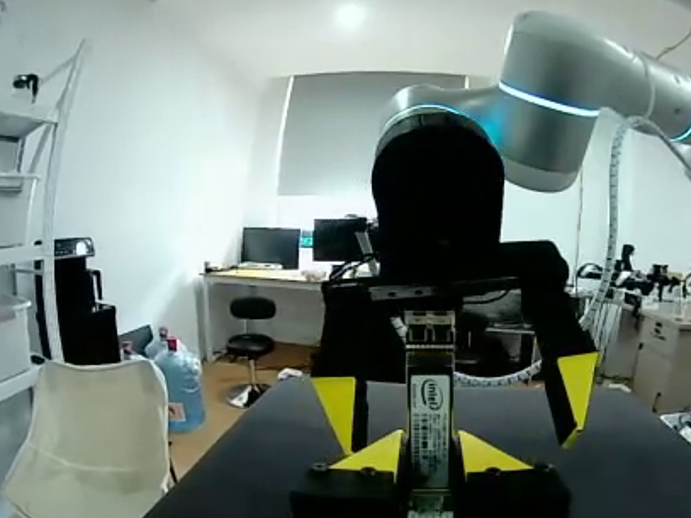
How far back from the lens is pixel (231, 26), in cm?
220.1 centimeters
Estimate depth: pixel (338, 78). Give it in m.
3.073 meters
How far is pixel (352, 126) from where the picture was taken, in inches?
119.9 inches
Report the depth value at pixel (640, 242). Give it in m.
2.336 meters
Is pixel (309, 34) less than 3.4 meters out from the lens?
Yes
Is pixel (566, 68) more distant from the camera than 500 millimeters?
No
